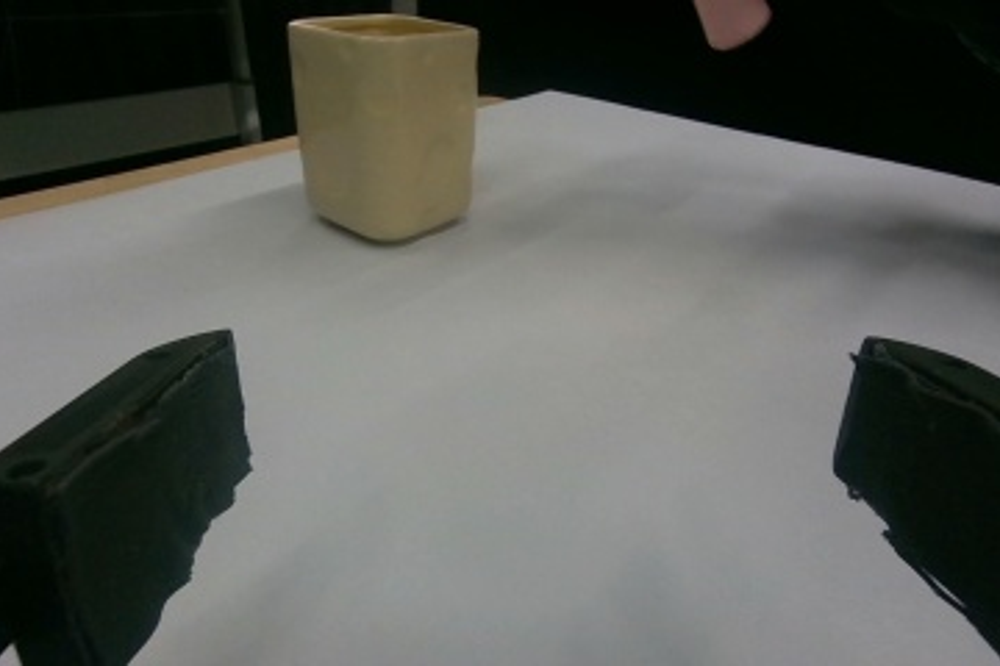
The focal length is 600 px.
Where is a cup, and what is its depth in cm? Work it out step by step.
Position in the image: (384, 123)
Endpoints: (299, 134), (474, 122)
Apparent size = √((474 − 299)² + (134 − 122)²) = 175 px
Actual size ≈ 9.8 cm
Distance = focal length × actual size ÷ apparent size = 600 × 9.8 ÷ 175 = 33.6 cm
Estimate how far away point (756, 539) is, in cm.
18.6
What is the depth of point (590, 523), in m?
0.188
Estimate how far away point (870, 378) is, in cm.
8.2
